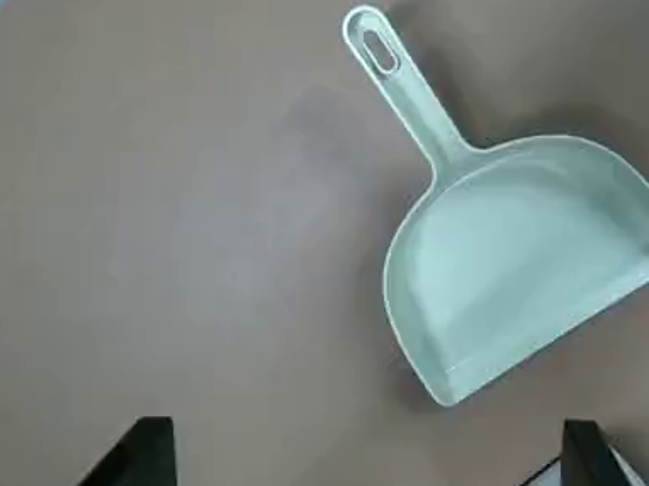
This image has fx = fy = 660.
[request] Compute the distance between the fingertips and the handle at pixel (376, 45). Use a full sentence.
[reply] The gap between the jaw tips and the handle is about 364mm.
